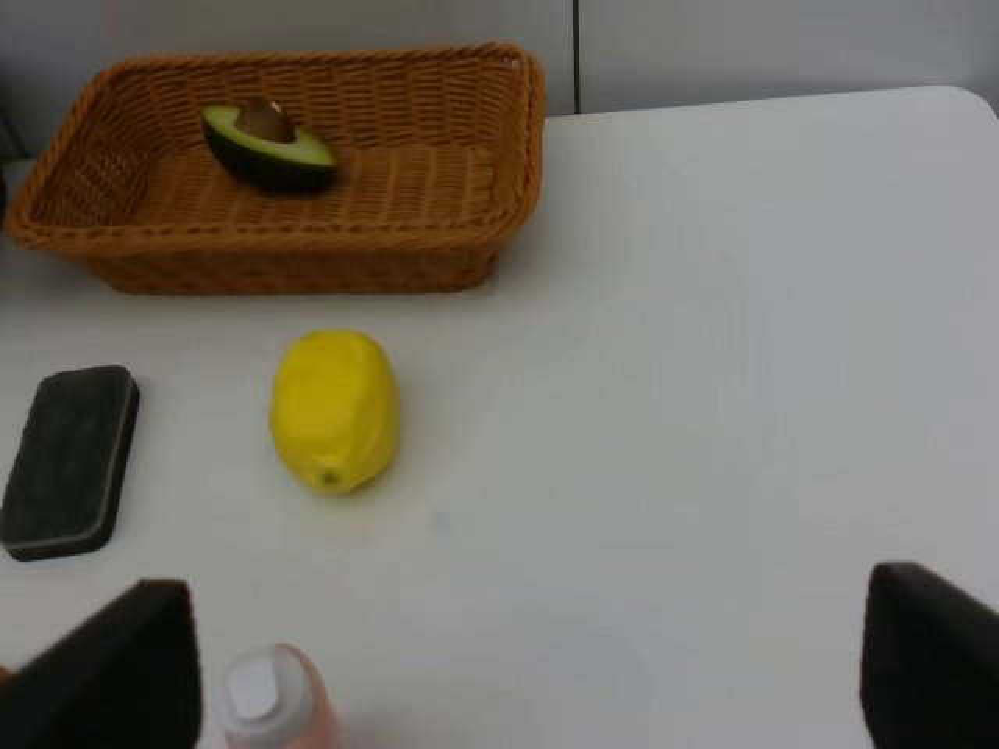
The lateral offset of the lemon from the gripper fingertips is 7.6 cm left.
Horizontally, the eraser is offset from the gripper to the left.
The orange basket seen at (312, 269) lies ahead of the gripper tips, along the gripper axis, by 40.4 cm.
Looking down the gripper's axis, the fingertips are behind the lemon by 28.7 cm.
